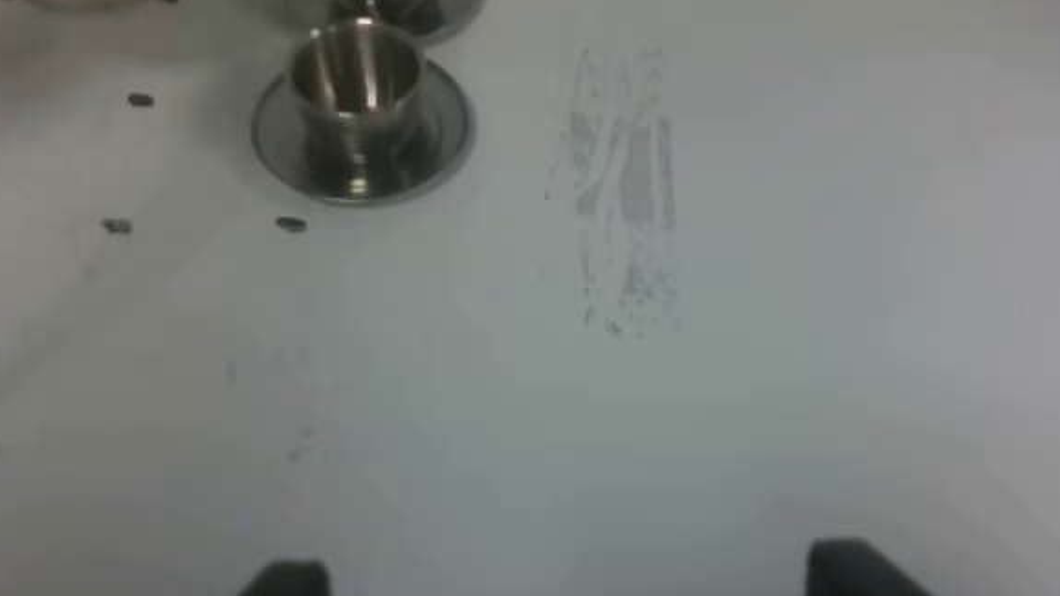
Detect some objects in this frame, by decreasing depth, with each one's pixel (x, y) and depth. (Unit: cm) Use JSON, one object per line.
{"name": "stainless steel cup", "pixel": [356, 85], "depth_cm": 48.8}
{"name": "stainless steel saucer", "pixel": [279, 132], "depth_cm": 48.4}

